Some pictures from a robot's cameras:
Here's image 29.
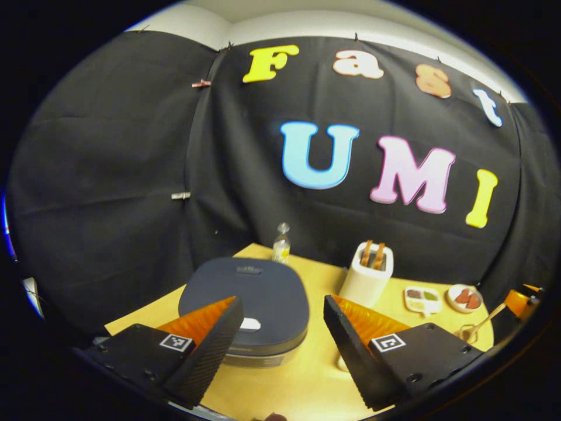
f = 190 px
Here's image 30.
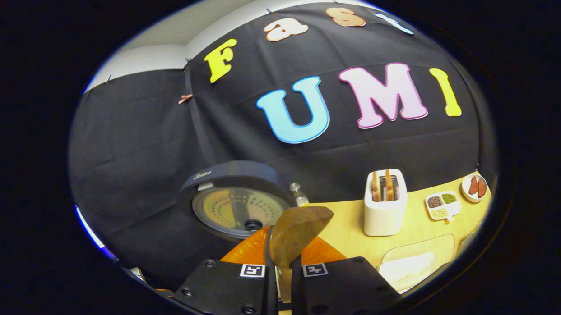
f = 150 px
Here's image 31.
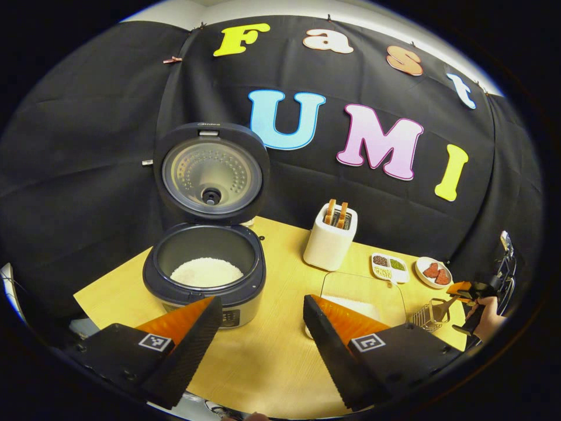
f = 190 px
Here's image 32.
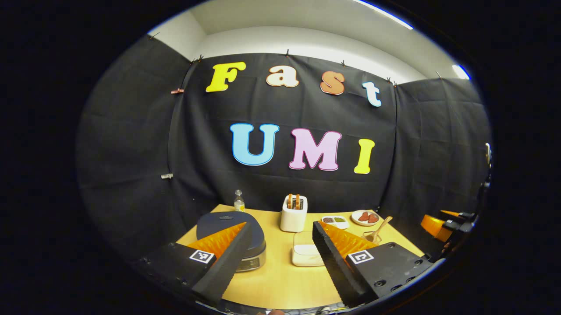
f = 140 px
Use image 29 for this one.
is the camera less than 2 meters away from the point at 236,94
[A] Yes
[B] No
[A] Yes
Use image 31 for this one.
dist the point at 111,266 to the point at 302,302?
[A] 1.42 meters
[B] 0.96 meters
[B] 0.96 meters
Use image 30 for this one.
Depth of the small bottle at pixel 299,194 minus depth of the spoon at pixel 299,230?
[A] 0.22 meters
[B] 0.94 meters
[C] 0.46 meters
[C] 0.46 meters
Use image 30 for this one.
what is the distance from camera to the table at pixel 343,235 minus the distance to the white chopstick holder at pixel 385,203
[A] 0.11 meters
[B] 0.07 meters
[A] 0.11 meters
